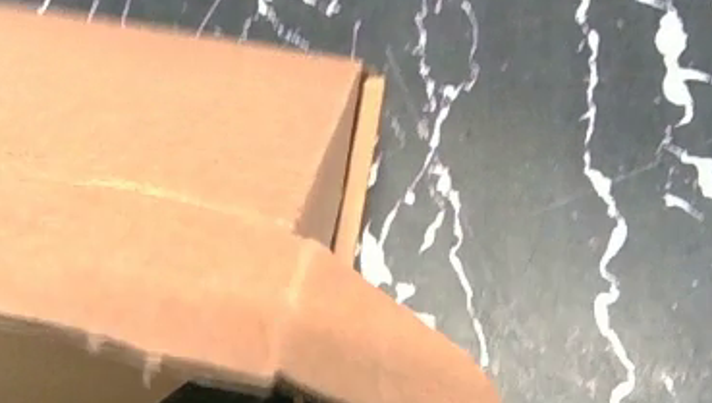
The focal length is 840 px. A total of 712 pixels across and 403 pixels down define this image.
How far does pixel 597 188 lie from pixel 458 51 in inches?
2.24

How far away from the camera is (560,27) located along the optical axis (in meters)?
0.250

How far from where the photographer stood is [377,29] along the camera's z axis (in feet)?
0.822

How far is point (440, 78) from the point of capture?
0.246 meters

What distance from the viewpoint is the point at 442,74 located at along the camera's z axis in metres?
0.246

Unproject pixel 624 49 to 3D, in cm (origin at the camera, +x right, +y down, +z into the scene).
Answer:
(7.9, -4.5, 24.8)

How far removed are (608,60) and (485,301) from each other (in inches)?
3.22

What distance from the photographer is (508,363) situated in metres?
0.221

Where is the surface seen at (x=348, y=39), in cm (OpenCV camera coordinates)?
(-0.2, -4.8, 25.0)

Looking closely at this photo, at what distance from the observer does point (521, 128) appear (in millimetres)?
241

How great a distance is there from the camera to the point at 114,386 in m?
0.213

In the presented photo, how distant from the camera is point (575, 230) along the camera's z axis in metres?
0.232

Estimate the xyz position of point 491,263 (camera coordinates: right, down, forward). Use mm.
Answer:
(37, 17, 229)

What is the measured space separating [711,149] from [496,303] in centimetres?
7.7

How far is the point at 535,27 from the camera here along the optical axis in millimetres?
250
